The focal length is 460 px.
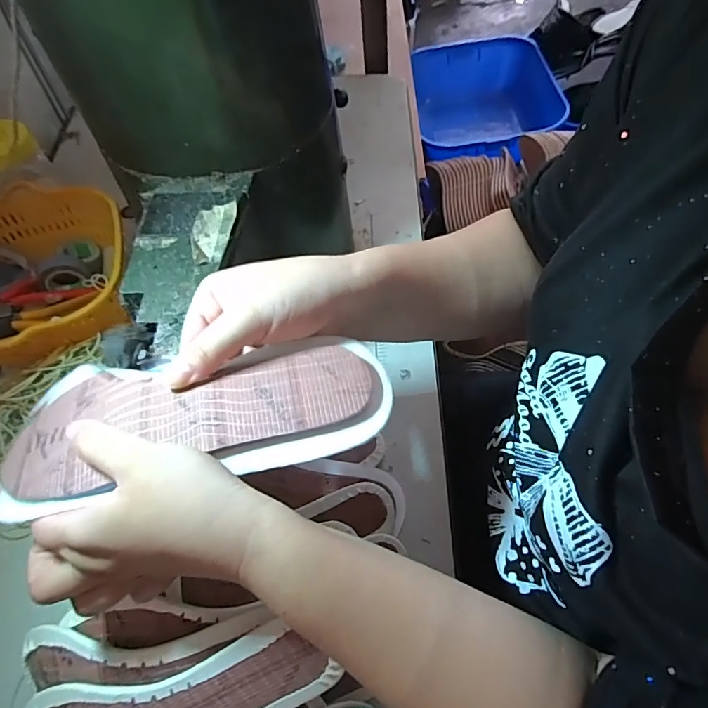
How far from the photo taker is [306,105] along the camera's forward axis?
0.38 metres

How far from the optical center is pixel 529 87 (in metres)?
1.78

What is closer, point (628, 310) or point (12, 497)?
point (628, 310)

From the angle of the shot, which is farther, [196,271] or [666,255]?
[196,271]

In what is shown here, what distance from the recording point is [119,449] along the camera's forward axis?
231mm

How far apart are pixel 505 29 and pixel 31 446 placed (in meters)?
2.53

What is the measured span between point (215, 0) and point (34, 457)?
0.29m

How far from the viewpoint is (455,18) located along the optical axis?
221.5 centimetres

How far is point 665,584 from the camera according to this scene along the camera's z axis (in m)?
0.17

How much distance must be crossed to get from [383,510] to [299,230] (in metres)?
0.40

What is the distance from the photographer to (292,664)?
0.832 feet

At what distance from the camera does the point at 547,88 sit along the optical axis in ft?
5.81

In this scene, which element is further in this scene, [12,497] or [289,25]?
[289,25]

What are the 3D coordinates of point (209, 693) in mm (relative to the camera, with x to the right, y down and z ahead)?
(-84, 201, 255)

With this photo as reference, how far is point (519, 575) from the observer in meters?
0.32

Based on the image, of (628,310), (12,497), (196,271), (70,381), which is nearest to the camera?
(628,310)

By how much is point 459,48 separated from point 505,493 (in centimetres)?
191.2

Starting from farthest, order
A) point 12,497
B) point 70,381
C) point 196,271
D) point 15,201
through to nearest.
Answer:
point 15,201
point 196,271
point 70,381
point 12,497

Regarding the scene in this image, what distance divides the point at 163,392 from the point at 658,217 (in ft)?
0.88

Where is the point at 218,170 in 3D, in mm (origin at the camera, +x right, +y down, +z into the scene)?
(-104, -141, 380)

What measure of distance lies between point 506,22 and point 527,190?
227.7 centimetres

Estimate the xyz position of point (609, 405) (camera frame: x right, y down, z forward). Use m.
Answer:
(0.114, 0.024, 0.195)

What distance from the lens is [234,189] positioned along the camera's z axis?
376 mm
